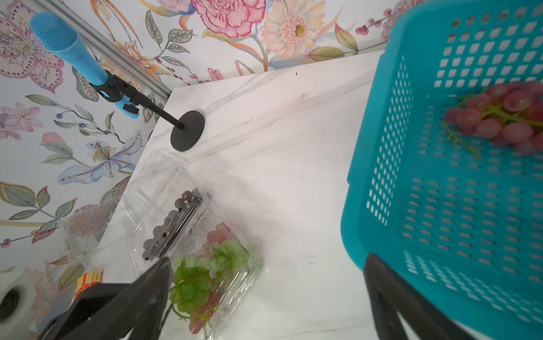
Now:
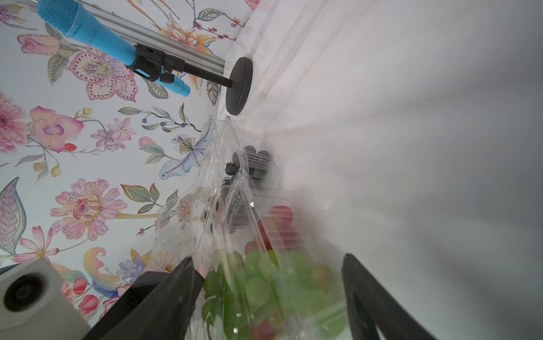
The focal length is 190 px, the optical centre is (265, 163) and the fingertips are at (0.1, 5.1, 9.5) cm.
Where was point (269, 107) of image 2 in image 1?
[215, 163]
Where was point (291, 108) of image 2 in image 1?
[232, 174]
